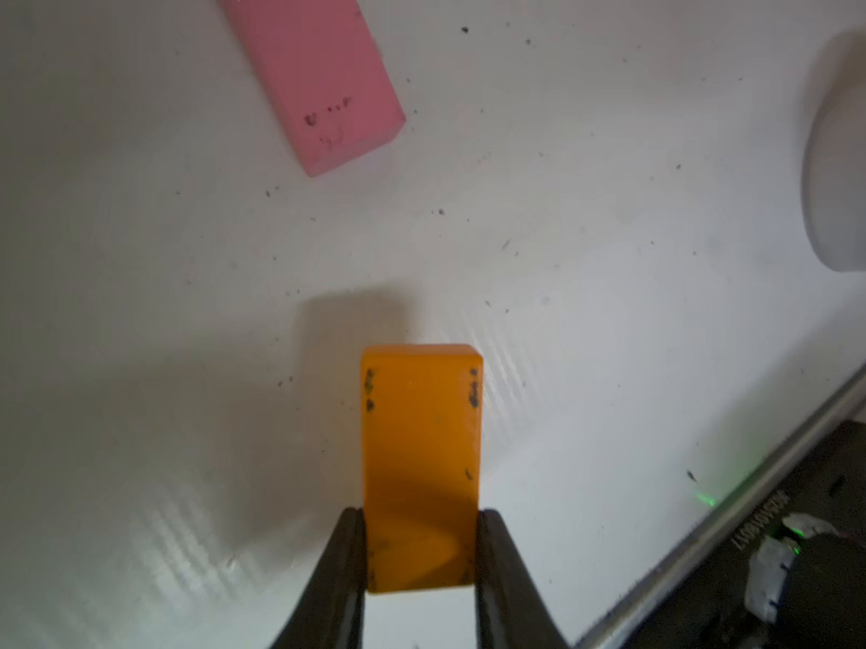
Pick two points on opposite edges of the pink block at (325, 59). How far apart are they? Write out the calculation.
Real size ≈ 3.0 cm
Endpoints: (265, 90), (372, 36)
Apparent size = √((372 − 265)² + (90 − 36)²) = 120 px
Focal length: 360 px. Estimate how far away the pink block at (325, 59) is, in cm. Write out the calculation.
Depth = focal length × real size ÷ apparent size = 360 × 3.0 ÷ 120 = 9.0 cm
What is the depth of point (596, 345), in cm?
14.0
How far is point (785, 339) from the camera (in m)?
0.185
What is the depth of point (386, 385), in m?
0.080
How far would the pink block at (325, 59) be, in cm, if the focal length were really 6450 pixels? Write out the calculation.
Depth = focal length × real size ÷ apparent size = 6450 × 3.0 ÷ 120 = 161.2 cm
